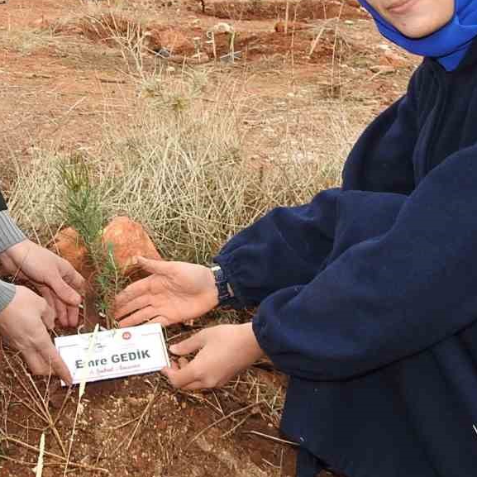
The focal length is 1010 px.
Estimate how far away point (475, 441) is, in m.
1.164
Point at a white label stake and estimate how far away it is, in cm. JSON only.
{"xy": [114, 352], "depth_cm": 140.0}
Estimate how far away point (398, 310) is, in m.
1.105
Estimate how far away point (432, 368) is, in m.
1.200
